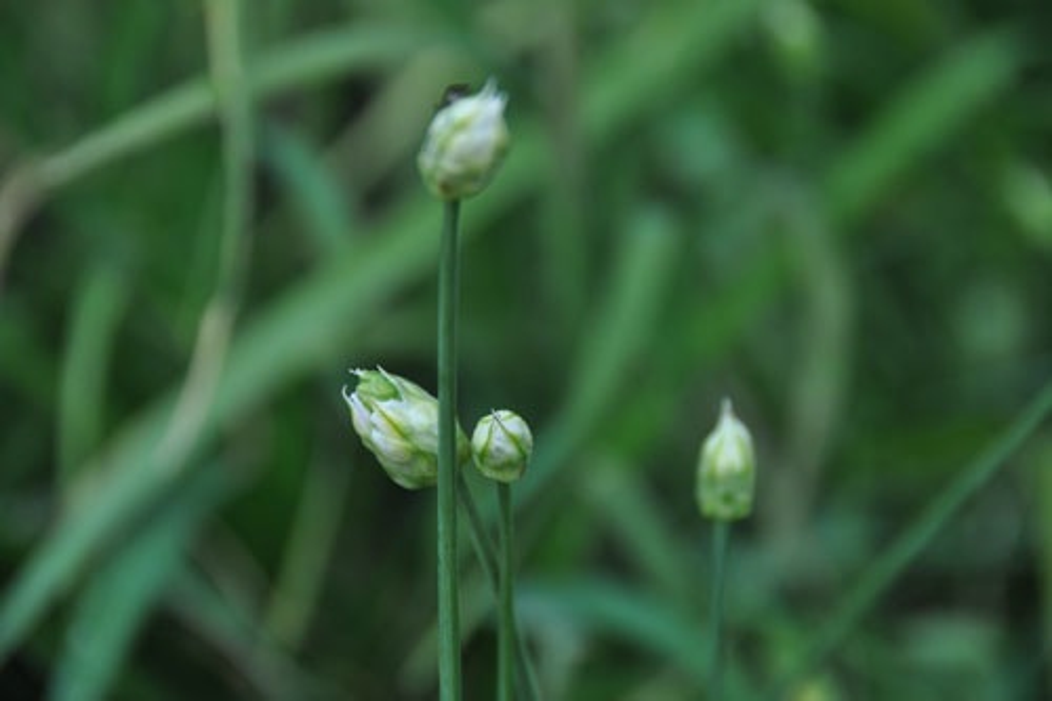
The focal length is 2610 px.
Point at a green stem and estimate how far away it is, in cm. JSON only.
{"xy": [495, 584], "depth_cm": 34.3}
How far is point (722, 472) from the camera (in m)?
0.359
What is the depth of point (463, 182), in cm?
29.9
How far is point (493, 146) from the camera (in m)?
0.299
